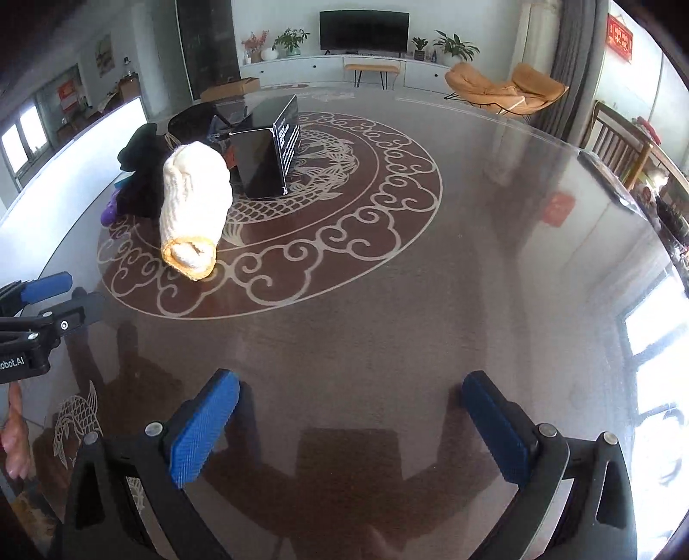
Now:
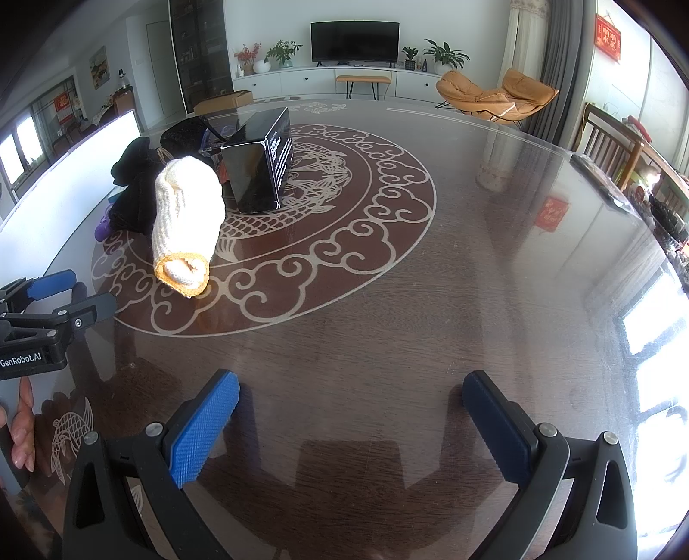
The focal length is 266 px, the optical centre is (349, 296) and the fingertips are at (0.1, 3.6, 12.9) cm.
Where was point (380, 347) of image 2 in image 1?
[380, 330]
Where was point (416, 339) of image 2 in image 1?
[417, 324]
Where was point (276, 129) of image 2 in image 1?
[284, 116]
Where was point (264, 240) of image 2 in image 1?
[270, 225]
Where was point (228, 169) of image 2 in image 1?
[235, 155]
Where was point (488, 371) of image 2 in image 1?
[489, 367]
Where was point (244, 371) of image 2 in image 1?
[248, 356]
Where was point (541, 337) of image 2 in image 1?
[543, 332]
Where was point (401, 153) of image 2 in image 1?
[408, 143]
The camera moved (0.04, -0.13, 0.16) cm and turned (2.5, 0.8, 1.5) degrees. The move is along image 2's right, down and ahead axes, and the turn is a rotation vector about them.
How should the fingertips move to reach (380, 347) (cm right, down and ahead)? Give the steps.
Match in image 1: (380, 330)
Lens distortion: small
With the camera's turn undone = (380, 330) rotated by (-2.5, -0.8, -1.5) degrees = (377, 341)
Parallax in y = 341 - 347 = -6 px, too small to triangulate
Estimated depth ≈ 12.4 cm
Right of the camera = (x - centre x) · depth / focal length = (380 - 349) · 12.4 / 266 = 1.4 cm
Down from the camera = (y - centre y) · depth / focal length = (347 - 296) · 12.4 / 266 = 2.4 cm
From the fingertips = (right, down, depth) - fingertips = (1.4, 2.4, 12.4) - (0.1, 3.6, 12.9) = (1.3, -1.2, -0.5) cm
Between the fingers? maybe
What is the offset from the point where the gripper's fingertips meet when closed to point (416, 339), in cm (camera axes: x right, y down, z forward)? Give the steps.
Match in image 1: (417, 324)
Lens distortion: small
With the camera's turn undone = (417, 324) rotated by (-2.5, -0.8, -1.5) degrees = (414, 334)
Parallax in y = 334 - 339 = -5 px, too small to triangulate
Estimated depth ≈ 12.6 cm
Right of the camera = (x - centre x) · depth / focal length = (416 - 349) · 12.6 / 266 = 3.2 cm
Down from the camera = (y - centre y) · depth / focal length = (339 - 296) · 12.6 / 266 = 2.0 cm
From the fingertips = (right, down, depth) - fingertips = (3.2, 2.0, 12.6) - (0.1, 3.6, 12.9) = (3.1, -1.6, -0.3) cm
Between the fingers? maybe
